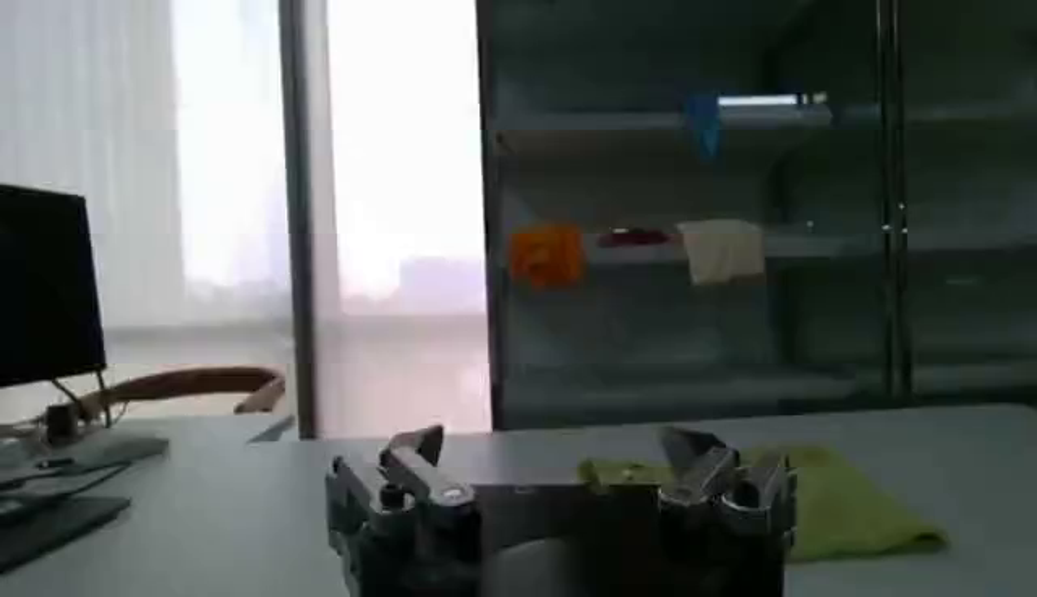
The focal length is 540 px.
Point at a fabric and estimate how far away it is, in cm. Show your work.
Location: (721, 240)
Opposite edges: (687, 254), (761, 246)
Apparent size = √((761 - 687)² + (254 - 246)²) = 74 px
True size ≈ 19.2 cm
Distance = focal length × true size / apparent size = 540 × 19.2 / 74 = 140.1 cm
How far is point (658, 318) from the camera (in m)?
1.708
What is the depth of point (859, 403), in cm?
137.2
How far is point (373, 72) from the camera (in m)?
1.884
